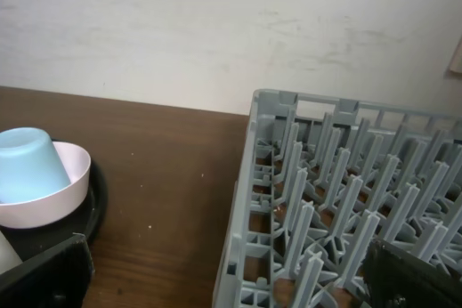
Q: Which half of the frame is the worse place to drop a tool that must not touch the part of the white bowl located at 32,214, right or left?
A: left
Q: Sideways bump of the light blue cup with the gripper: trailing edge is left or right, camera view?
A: right
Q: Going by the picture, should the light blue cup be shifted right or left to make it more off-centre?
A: left
